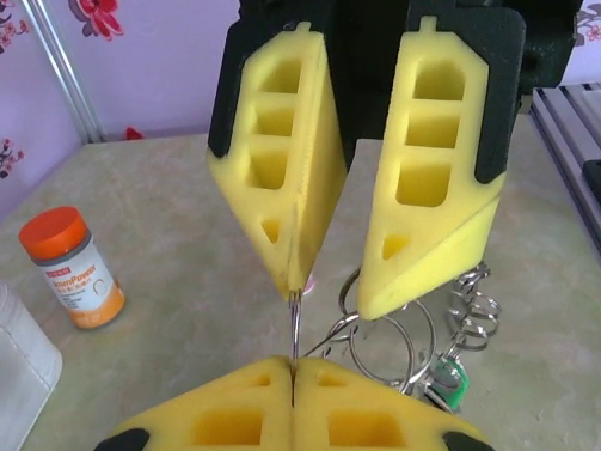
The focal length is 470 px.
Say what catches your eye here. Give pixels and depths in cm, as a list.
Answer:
- green tag [443, 378]: 33.3 cm

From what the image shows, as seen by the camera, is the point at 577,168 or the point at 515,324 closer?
the point at 515,324

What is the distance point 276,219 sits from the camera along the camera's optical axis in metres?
0.107

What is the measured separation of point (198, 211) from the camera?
57.1cm

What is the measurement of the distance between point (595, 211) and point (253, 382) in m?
0.464

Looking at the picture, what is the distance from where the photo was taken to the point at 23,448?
0.350 meters

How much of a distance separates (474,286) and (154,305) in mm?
292

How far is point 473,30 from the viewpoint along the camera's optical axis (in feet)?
0.337

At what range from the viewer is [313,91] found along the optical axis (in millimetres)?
112

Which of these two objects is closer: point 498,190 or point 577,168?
point 498,190

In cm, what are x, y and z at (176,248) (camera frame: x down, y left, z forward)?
(2.5, 13.8, 51.8)

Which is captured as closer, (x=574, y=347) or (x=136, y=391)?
(x=574, y=347)

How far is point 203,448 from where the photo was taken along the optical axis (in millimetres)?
61

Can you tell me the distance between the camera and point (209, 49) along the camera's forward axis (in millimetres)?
723

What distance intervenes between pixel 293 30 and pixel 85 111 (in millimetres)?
804

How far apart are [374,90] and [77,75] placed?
2.571ft

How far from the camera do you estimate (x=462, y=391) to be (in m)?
0.325

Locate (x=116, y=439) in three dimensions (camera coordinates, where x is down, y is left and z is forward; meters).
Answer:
(0.029, 0.025, 0.063)
